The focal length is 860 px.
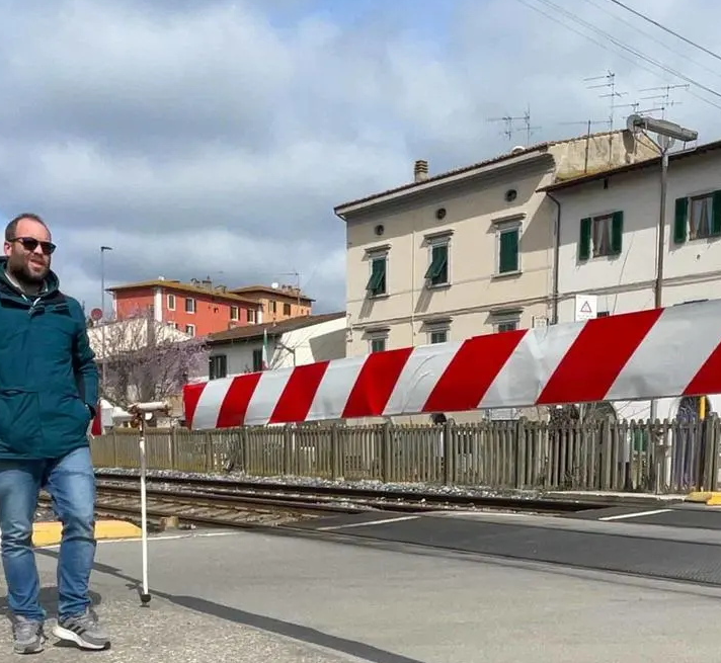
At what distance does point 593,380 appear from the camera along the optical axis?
9735mm

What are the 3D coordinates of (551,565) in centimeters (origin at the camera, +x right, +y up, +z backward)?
(143, -176, -651)

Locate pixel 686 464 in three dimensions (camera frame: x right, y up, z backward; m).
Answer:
(5.09, -2.09, -13.80)

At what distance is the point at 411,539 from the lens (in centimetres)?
814

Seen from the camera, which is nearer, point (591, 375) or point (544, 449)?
point (591, 375)

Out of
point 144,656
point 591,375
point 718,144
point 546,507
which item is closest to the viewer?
point 144,656

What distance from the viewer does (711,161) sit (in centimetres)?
2619

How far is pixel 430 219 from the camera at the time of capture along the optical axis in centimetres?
3483

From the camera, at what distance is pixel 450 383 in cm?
1125

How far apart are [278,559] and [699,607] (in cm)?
315

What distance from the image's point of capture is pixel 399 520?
380 inches

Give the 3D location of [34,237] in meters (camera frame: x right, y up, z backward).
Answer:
(-1.47, 0.42, -3.84)

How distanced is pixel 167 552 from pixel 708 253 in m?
22.9

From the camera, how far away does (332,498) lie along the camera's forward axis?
1501 cm

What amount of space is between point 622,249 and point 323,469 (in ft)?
44.2

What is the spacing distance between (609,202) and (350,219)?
1282 cm

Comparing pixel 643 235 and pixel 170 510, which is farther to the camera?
pixel 643 235

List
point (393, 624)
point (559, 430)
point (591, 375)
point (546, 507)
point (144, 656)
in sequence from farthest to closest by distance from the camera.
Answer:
1. point (559, 430)
2. point (546, 507)
3. point (591, 375)
4. point (393, 624)
5. point (144, 656)

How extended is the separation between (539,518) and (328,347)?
124 ft

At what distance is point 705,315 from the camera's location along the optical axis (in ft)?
29.6

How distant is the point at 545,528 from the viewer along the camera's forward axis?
8.68 meters

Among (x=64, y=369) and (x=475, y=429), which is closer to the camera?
(x=64, y=369)

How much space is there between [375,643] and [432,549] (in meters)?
3.53
